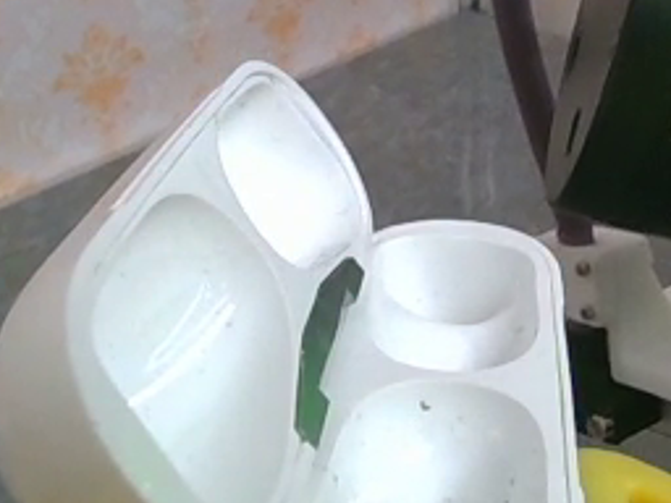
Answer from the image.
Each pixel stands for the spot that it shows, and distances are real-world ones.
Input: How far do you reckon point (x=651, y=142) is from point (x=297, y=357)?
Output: 55 millimeters
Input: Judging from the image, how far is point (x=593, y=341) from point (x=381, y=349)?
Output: 128 millimeters
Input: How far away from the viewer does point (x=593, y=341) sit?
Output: 209 millimeters
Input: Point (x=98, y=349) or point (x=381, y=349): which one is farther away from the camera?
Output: Point (x=381, y=349)
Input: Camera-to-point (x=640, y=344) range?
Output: 204 millimeters
